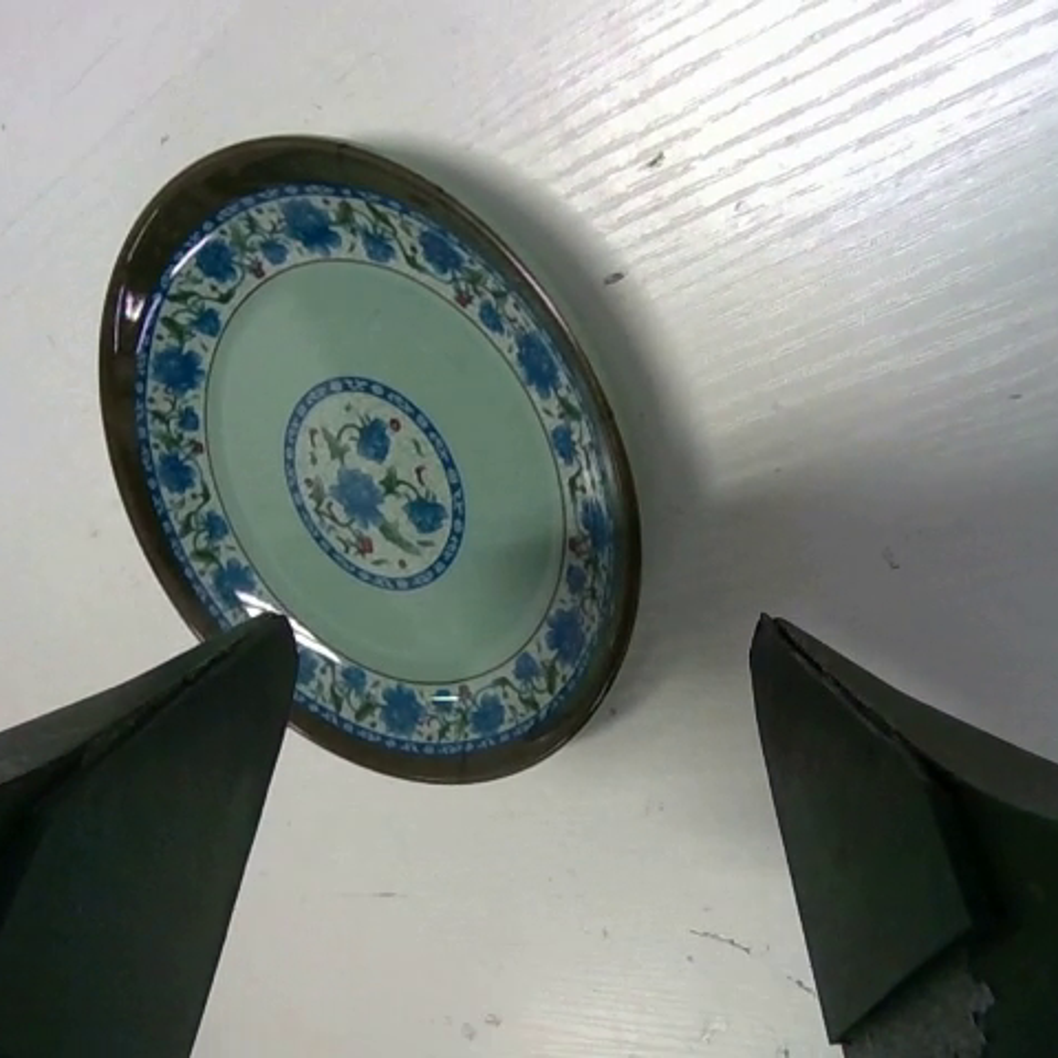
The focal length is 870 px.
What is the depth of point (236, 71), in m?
0.184
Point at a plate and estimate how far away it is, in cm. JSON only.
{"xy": [364, 439], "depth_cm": 20.3}
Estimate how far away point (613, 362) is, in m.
0.169
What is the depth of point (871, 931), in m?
0.095
